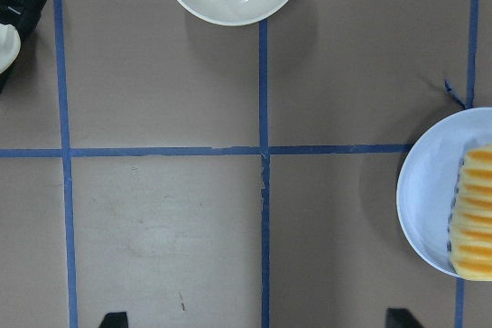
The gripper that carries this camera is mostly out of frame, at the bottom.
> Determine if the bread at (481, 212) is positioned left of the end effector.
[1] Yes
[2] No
[2] No
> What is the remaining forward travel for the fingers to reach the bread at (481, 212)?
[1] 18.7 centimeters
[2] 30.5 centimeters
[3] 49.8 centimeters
[2] 30.5 centimeters
